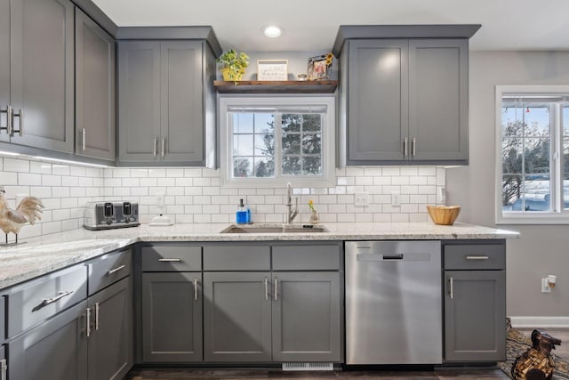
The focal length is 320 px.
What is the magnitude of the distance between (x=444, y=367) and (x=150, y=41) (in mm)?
3066

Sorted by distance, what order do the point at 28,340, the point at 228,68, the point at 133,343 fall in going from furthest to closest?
the point at 228,68
the point at 133,343
the point at 28,340

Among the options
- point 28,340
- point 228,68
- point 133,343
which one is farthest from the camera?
point 228,68

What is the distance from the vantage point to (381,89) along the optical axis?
2.37 metres

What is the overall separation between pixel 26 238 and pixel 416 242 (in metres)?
2.39

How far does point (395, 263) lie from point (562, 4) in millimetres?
2023

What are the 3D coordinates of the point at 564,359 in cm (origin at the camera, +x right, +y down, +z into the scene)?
(195, 118, 224)

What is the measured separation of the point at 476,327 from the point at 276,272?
132 cm

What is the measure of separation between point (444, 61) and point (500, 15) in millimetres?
436

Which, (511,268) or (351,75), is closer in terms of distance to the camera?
(351,75)

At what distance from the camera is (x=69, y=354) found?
143cm

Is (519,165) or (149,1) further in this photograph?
(519,165)

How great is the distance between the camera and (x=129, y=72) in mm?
2375

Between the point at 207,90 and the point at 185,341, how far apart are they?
176 centimetres

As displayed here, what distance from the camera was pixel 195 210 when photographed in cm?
273

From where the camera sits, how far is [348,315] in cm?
205

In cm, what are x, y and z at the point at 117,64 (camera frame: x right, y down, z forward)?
(-123, -93, 238)

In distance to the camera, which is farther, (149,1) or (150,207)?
(150,207)

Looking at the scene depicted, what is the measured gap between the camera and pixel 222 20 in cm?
227

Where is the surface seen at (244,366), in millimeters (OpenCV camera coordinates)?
(-264, 1147, 2094)

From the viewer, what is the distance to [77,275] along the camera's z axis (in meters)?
1.47

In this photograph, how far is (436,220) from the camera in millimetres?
2449

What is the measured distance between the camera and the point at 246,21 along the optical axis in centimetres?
229
